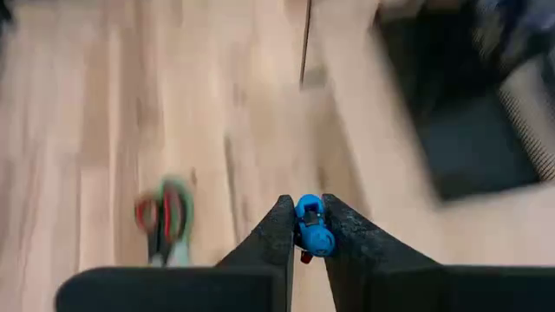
Which is nearer to the camera, would you say: point (124, 263) or point (203, 38)?
point (124, 263)
What's the z-distance of point (140, 231) from the camera? No need to be exact. Say it as you would aloud.
thirty-nine centimetres
Now find how far point (140, 231) is from point (124, 263). No need to be exact. Say it as you would aloud.
five centimetres
